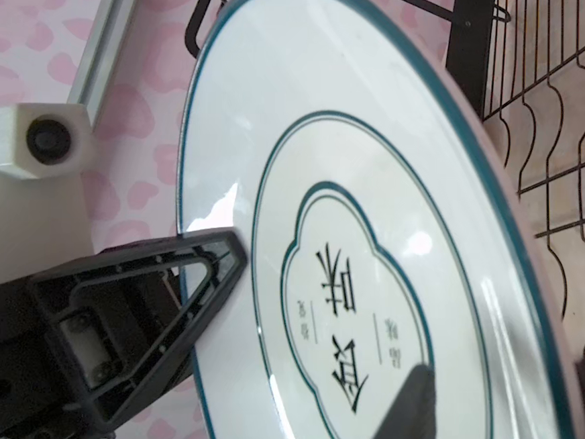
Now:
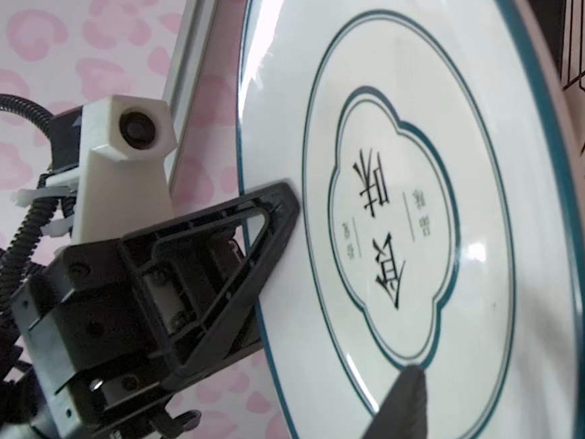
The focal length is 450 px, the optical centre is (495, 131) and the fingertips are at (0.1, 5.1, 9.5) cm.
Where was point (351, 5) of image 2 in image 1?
[310, 101]
